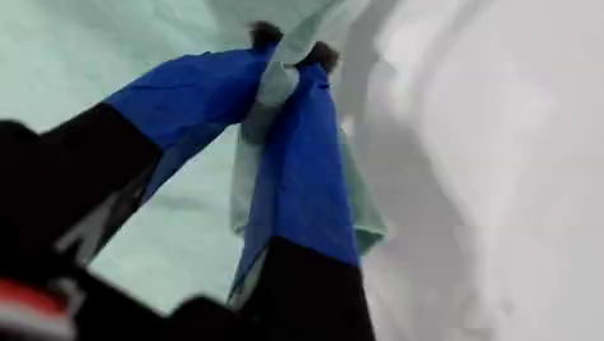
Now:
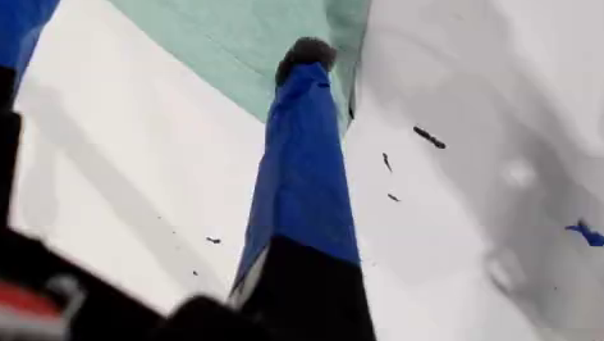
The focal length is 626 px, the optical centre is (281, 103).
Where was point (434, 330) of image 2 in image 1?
out of view
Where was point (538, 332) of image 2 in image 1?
out of view
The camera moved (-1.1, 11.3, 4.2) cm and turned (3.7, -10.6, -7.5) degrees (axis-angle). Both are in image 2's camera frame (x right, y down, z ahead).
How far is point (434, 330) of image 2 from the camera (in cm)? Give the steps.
Same point in image 1: out of view, so can't triangulate
Depth ≈ 26.6 cm
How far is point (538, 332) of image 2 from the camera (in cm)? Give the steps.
Same point in image 1: out of view, so can't triangulate
Depth ≈ 23.9 cm
